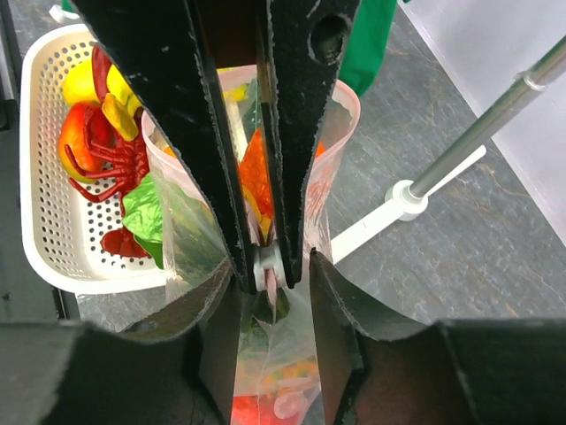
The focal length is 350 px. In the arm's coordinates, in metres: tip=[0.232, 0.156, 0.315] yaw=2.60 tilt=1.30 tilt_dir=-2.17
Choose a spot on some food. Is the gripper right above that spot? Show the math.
Food: pixel (85, 127)
Spot straight below the gripper: (276, 261)
Offset right in the picture ≈ -0.190 m
Offset up in the picture ≈ 0.225 m
Picture right, in the arm's axes = (cos(yaw), sin(yaw)) = (cos(2.60), sin(2.60)) = (-0.857, 0.516)
Picture up, in the arm's axes = (-sin(yaw), cos(yaw)) = (-0.516, -0.857)
Move = offset right × picture right + offset up × picture up = -0.190 × (-0.857, 0.516) + 0.225 × (-0.516, -0.857) = (0.047, -0.291) m
New position = tip + move = (0.232, 0.156) + (0.047, -0.291) = (0.279, -0.135) m
Length of the move = √(0.047² + (-0.291)²) = 0.295 m
Lined up (within 0.02 m)? 0.295 ≥ 0.02, so no
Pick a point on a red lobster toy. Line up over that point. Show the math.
Red lobster toy: pixel (126, 158)
Spot straight below the gripper: (276, 261)
Offset right in the picture ≈ -0.139 m
Offset up in the picture ≈ 0.195 m
Picture right, in the arm's axes = (cos(yaw), sin(yaw)) = (cos(2.60), sin(2.60)) = (-0.857, 0.516)
Picture up, in the arm's axes = (-sin(yaw), cos(yaw)) = (-0.516, -0.857)
Move = offset right × picture right + offset up × picture up = -0.139 × (-0.857, 0.516) + 0.195 × (-0.516, -0.857) = (0.019, -0.239) m
New position = tip + move = (0.232, 0.156) + (0.019, -0.239) = (0.251, -0.083) m
Length of the move = √(0.019² + (-0.239)²) = 0.240 m
Lined up to begin with (within 0.02 m)? 0.240 ≥ 0.02, so no
